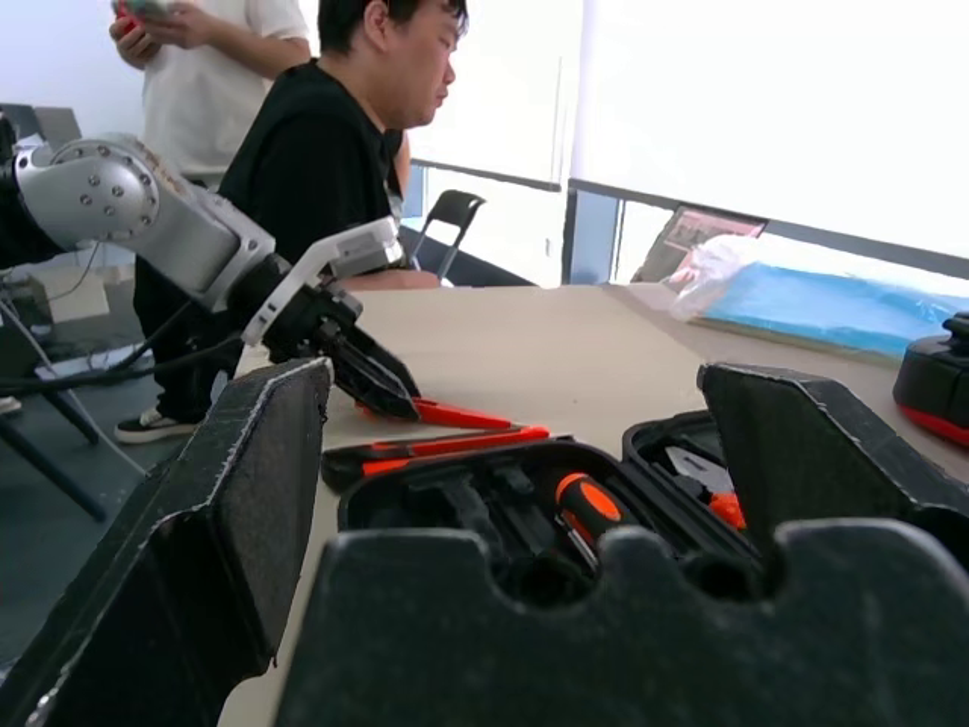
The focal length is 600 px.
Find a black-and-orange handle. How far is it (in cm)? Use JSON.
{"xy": [591, 508], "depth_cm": 27.5}
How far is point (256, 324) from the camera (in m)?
0.368
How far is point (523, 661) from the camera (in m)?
0.042
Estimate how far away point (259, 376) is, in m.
0.081
